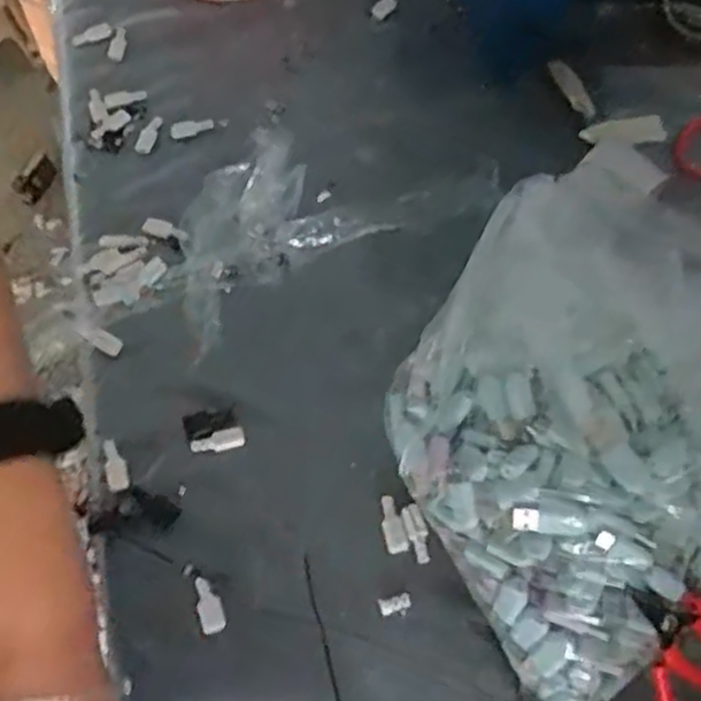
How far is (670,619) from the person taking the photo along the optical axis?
0.38 metres

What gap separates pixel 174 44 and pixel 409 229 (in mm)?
276

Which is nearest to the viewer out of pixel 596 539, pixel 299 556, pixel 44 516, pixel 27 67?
pixel 44 516

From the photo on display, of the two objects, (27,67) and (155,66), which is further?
(27,67)

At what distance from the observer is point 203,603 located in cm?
46.3

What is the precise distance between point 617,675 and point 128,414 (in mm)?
324

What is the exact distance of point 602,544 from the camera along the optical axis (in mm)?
384

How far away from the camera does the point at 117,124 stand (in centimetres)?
64.6

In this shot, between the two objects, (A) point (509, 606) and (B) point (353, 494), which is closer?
(A) point (509, 606)

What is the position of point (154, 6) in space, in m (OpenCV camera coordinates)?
(-0.167, -0.295, 0.707)

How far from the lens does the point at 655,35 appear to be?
25.40 inches

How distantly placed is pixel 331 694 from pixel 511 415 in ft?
0.58

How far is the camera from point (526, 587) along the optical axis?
39.8 centimetres

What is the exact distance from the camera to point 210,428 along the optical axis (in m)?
0.51

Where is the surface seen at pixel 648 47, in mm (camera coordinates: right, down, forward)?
(242, -246, 644)

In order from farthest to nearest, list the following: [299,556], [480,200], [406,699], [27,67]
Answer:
[27,67] > [480,200] > [299,556] > [406,699]

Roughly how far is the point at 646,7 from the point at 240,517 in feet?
1.70

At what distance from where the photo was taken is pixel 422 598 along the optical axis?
454mm

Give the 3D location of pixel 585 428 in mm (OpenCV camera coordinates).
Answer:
(118, 39, 399)

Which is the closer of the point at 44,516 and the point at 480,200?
the point at 44,516

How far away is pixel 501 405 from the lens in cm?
42.3

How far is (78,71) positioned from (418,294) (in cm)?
34.5

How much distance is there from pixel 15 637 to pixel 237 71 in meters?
0.51
